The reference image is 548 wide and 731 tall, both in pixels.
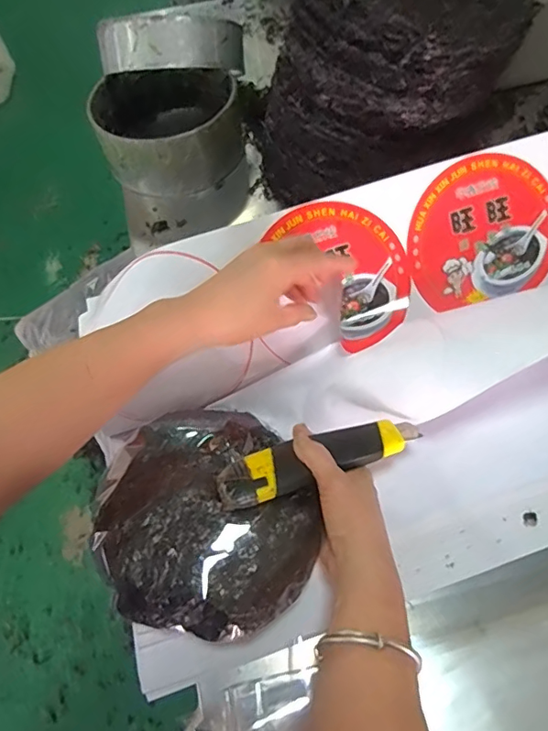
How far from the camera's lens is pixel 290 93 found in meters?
0.50

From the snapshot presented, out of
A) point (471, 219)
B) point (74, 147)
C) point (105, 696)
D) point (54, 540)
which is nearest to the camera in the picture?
point (471, 219)

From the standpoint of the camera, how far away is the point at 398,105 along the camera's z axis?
453mm

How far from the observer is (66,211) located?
1619 mm

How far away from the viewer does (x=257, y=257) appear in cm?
36.1

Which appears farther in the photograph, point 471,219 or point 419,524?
point 471,219

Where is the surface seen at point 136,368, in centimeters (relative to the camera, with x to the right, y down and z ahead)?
(-9.2, 0.2, 34.4)

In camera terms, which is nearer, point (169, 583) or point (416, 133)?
point (169, 583)

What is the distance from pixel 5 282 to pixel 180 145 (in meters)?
1.11

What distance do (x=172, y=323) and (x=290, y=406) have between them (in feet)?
0.49

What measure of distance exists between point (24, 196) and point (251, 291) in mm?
1597

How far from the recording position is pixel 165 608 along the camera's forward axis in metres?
0.34

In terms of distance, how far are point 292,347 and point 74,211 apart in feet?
4.63

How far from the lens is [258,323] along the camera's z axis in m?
0.37

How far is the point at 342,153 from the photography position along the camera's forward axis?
504 mm

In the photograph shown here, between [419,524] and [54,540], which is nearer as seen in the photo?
[419,524]

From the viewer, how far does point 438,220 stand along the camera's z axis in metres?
0.45

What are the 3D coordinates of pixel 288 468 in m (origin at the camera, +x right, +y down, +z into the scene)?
(0.010, 0.075, 0.374)

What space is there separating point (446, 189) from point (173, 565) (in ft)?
1.22

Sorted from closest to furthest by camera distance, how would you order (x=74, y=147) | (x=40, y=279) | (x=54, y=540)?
1. (x=54, y=540)
2. (x=40, y=279)
3. (x=74, y=147)

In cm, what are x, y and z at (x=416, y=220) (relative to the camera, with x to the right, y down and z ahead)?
(12.3, -12.5, 44.5)

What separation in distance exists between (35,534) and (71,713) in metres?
0.34

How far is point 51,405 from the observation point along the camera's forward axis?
319 mm
